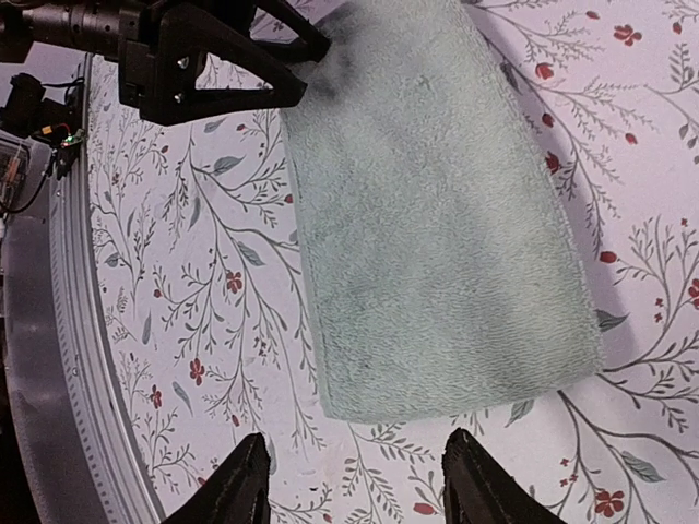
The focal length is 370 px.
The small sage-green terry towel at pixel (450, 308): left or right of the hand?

right

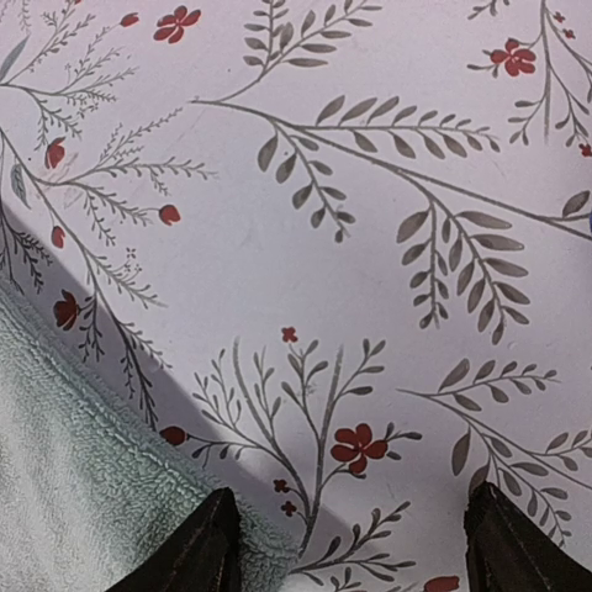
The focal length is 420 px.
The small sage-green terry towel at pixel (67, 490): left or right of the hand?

left

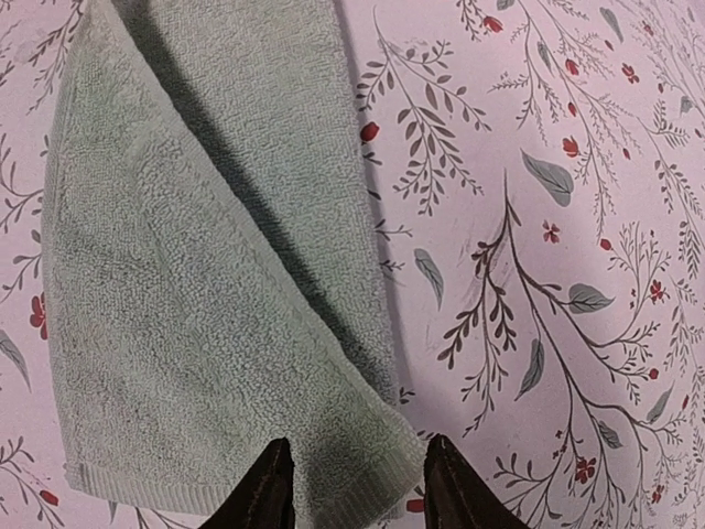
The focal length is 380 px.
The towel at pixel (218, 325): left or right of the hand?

left

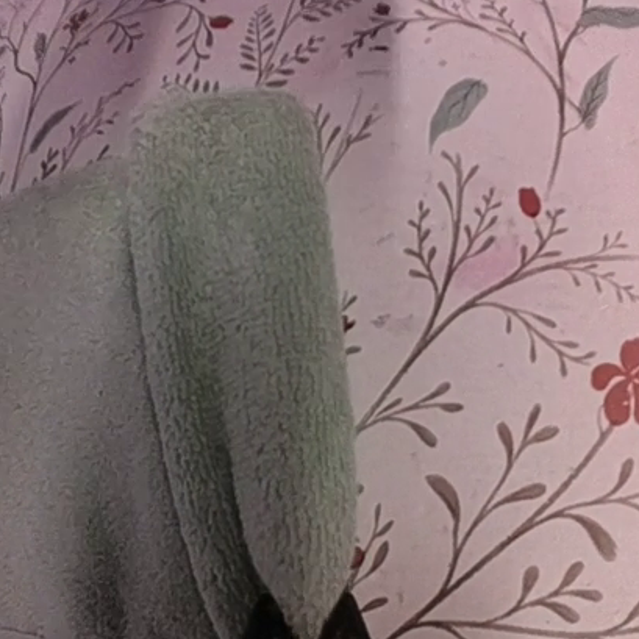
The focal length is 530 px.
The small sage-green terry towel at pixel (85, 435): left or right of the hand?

left

